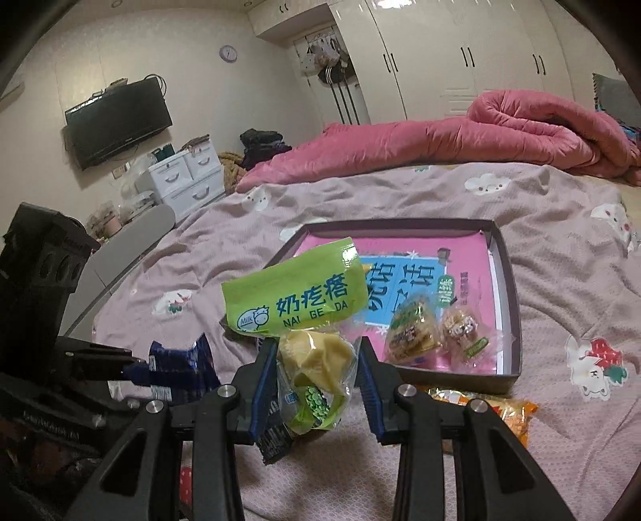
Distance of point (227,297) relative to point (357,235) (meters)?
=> 0.281 meters
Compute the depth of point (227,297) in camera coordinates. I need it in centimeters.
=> 13.2 centimeters
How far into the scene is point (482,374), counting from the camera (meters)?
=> 0.133 meters
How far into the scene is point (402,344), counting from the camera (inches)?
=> 7.1 inches
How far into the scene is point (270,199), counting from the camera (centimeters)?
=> 62.4 centimeters
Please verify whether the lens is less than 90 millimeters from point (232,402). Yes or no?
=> yes
